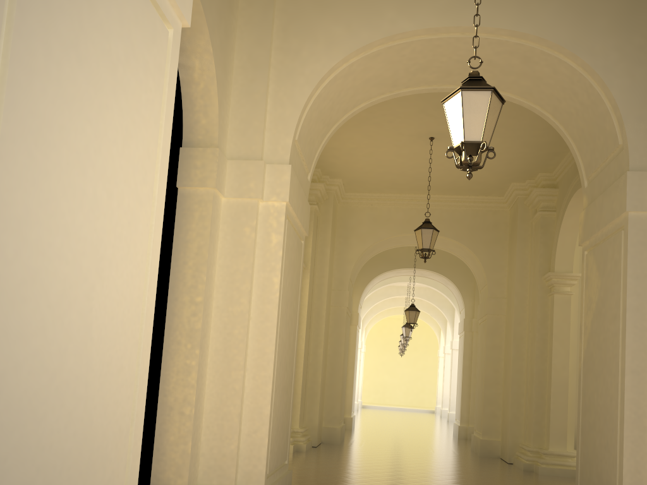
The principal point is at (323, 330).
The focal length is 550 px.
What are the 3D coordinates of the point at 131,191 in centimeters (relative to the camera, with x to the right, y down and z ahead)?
(-91, -66, 263)

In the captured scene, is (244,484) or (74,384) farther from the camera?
(244,484)

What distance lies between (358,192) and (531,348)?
590 cm

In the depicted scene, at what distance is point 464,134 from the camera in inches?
169

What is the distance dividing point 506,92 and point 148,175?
19.8ft

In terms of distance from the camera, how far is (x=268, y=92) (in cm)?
630

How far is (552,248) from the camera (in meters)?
12.2

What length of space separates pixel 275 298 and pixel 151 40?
3516 mm

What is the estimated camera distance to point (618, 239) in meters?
5.92

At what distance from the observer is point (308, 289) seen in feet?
42.4

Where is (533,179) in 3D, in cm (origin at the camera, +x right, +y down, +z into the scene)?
(487, -352, 1283)

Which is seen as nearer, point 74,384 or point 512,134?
point 74,384

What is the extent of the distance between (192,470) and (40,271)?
4078 millimetres

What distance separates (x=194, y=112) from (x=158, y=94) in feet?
10.8

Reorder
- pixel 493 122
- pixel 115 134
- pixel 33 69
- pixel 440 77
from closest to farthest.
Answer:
1. pixel 33 69
2. pixel 115 134
3. pixel 493 122
4. pixel 440 77

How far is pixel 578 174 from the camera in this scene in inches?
419

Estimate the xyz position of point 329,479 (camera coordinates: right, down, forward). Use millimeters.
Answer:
(99, 2462, 9143)

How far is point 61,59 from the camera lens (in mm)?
2049

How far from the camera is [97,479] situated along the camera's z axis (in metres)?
2.48

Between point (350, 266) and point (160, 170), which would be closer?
point (160, 170)

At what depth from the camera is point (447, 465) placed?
1172 cm

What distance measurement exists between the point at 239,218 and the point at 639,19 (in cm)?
477

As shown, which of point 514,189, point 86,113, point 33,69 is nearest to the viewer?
point 33,69
